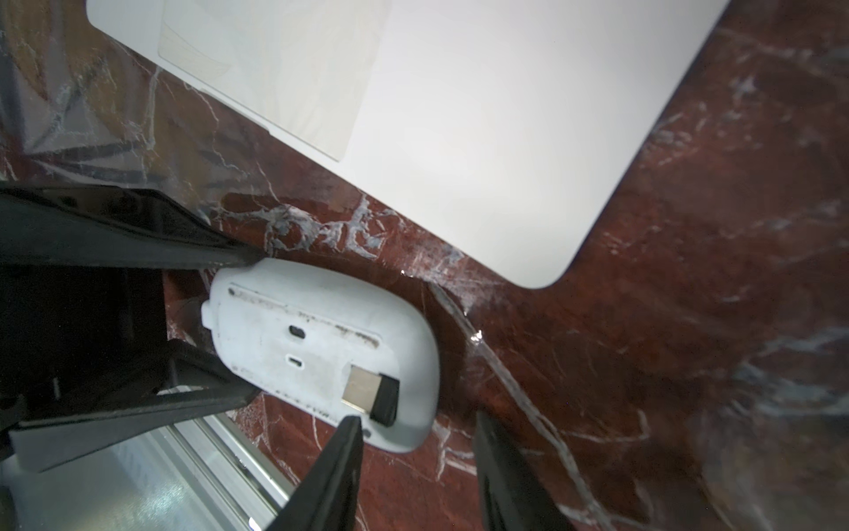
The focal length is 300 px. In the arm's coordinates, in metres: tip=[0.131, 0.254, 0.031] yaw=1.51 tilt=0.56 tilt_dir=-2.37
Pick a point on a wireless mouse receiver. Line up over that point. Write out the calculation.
Wireless mouse receiver: at (369, 390)
Where the gripper would land: (424, 423)
Gap right in the image ≈ -0.018 m
Gap up in the image ≈ 0.009 m
Image right, in the arm's axes = (cos(yaw), sin(yaw)) = (cos(1.51), sin(1.51)) = (0.061, 0.998)
Image up, in the arm's axes = (-sin(yaw), cos(yaw)) = (-0.998, 0.061)
Move = gap right × image right + gap up × image up = -0.018 × (0.061, 0.998) + 0.009 × (-0.998, 0.061) = (-0.010, -0.017) m
Goal = tip + move = (0.131, 0.254) + (-0.010, -0.017) = (0.121, 0.237) m
Distance to move = √((-0.010)² + (-0.017)²) = 0.01972 m
Already lined up (within 0.02 m)? 0.01972 < 0.02, so yes
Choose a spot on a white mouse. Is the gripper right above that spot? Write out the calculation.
White mouse: at (322, 344)
Where the gripper would land: (424, 423)
Gap right in the image ≈ -0.037 m
Gap up in the image ≈ 0.021 m
Image right, in the arm's axes = (cos(yaw), sin(yaw)) = (cos(1.51), sin(1.51)) = (0.061, 0.998)
Image up, in the arm's axes = (-sin(yaw), cos(yaw)) = (-0.998, 0.061)
Move = gap right × image right + gap up × image up = -0.037 × (0.061, 0.998) + 0.021 × (-0.998, 0.061) = (-0.023, -0.036) m
Goal = tip + move = (0.131, 0.254) + (-0.023, -0.036) = (0.108, 0.218) m
Distance to move = √((-0.023)² + (-0.036)²) = 0.043 m
Lined up (within 0.02 m)? 0.043 ≥ 0.02, so no
